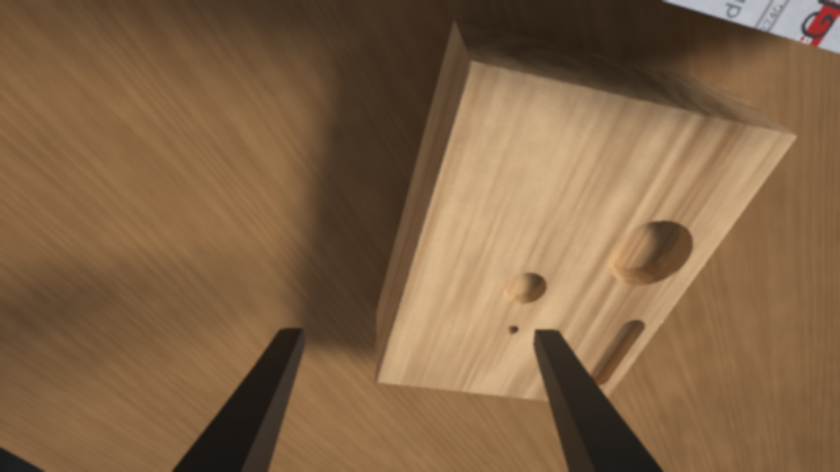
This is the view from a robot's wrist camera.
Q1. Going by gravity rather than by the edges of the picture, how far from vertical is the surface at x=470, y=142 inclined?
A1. 90 degrees

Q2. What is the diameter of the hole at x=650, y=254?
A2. 3 cm

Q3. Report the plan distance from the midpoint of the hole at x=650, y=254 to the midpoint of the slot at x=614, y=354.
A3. 5 cm

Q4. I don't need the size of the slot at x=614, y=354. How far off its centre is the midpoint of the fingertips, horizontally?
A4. 10 cm

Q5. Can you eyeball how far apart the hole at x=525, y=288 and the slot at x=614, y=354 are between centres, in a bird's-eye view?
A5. 5 cm

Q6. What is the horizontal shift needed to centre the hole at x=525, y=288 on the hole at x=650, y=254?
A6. 4 cm

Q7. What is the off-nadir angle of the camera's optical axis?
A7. 37 degrees

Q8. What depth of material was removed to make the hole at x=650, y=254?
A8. 1 cm

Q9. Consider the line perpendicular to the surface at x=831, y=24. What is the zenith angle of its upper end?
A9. 0 degrees

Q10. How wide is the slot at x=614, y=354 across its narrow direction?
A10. 1 cm

